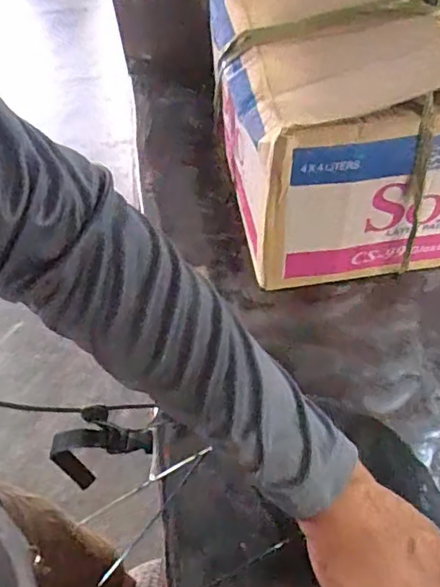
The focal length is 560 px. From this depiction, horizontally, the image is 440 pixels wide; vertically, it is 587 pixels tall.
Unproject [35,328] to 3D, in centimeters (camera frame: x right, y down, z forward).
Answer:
(-55.6, 11.2, 174.7)

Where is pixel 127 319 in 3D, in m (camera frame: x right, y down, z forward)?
(-0.051, 0.016, 0.321)

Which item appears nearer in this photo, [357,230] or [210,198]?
[357,230]

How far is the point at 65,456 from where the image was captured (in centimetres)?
67.5

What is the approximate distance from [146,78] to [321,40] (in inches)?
16.16

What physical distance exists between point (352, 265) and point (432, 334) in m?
0.12

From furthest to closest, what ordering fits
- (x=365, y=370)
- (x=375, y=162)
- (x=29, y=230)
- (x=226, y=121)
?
(x=226, y=121), (x=365, y=370), (x=375, y=162), (x=29, y=230)

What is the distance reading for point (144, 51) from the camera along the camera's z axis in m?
0.94

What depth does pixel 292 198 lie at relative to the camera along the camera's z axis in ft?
1.84

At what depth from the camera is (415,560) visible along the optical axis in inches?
13.07

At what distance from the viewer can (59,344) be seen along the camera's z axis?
1702 millimetres

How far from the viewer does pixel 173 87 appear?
95.1 centimetres

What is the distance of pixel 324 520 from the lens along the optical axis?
1.115ft

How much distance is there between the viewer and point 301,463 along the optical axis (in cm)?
34.2

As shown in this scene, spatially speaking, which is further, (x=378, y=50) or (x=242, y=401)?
(x=378, y=50)

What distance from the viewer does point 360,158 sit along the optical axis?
515mm

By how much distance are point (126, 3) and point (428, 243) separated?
2.040 feet

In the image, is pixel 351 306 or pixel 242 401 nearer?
pixel 242 401

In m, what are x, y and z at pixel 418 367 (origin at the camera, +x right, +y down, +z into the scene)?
(0.215, 0.081, 0.591)

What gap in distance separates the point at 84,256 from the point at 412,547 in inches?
10.45

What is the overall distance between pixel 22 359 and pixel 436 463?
1.41m

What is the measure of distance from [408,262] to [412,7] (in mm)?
265

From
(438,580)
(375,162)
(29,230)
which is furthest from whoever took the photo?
(375,162)
